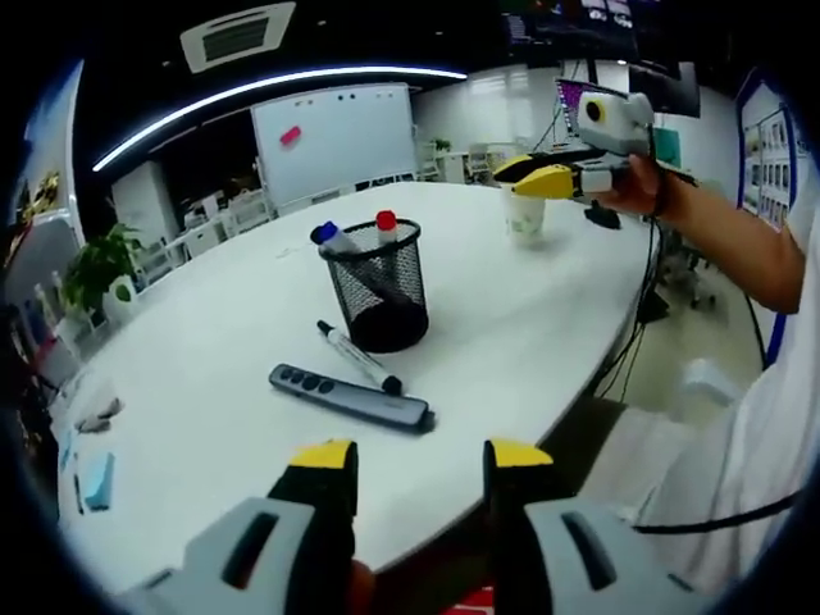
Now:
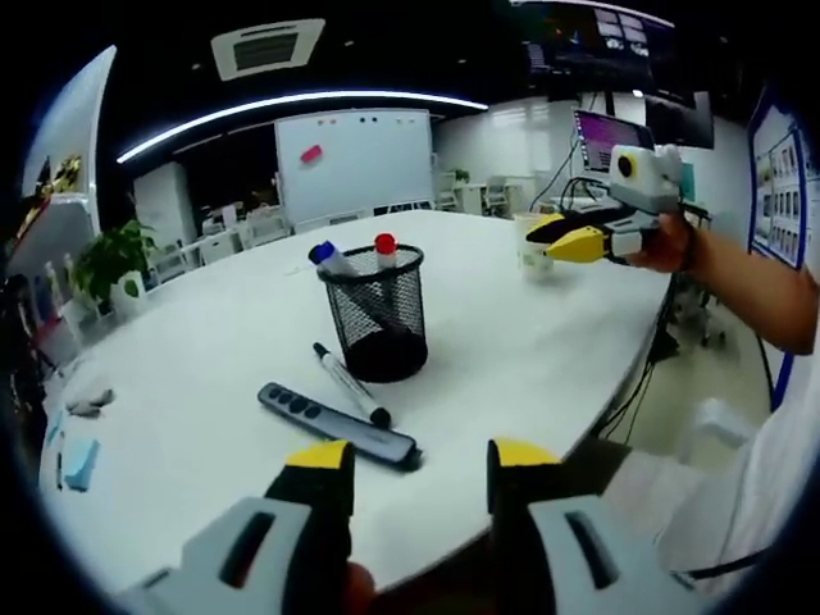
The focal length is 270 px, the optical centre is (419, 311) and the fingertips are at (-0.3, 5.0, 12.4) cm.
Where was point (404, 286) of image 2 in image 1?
[404, 258]
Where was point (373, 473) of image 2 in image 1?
[389, 438]
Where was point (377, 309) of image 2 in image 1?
[380, 282]
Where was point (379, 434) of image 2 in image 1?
[393, 401]
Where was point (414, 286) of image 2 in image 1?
[413, 258]
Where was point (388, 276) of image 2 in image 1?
[390, 250]
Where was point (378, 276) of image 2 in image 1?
[380, 251]
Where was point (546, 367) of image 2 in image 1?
[538, 331]
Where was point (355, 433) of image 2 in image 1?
[369, 402]
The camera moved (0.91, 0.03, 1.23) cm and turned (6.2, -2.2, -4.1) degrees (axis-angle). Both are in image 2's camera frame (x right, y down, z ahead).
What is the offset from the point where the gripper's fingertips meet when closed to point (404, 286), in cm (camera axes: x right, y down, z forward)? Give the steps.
In image 1: (404, 258)
Lens distortion: small
With the camera's turn undone = (404, 258) rotated by (-6.2, 2.2, 4.1) degrees = (417, 287)
Parallax in x = 417 - 404 = 13 px
Pixels from centre = 417 - 419 = -2 px
Depth = (focal length · move right - pixels from centre · move ahead) / parallax = (270 · 0.91 - (-2) · 1.23) / 13 = (245.7 - (-2.46)) / 13 = 248.16 / 13 = 19.1 cm
Right of the camera = (x - centre x) · depth / focal length = (404 - 419) · 19.1 / 270 = -1.1 cm
Down from the camera = (y - centre y) · depth / focal length = (286 - 311) · 19.1 / 270 = -1.8 cm
From the fingertips = (right, down, depth) - fingertips = (-1.1, -1.8, 19.1) - (-0.3, 5.0, 12.4) = (-0.8, -6.8, 6.7) cm
Between the fingers? no
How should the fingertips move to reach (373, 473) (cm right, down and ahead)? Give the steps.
In image 1: (389, 438)
Lens distortion: too large to triangulate
Depth by eye ≈ 14.8 cm
Right of the camera ≈ -3.0 cm
Down from the camera ≈ 10.3 cm
From the fingertips = (right, down, depth) - fingertips = (-3.0, 10.3, 14.8) - (-0.3, 5.0, 12.4) = (-2.7, 5.3, 2.4) cm
Between the fingers? no
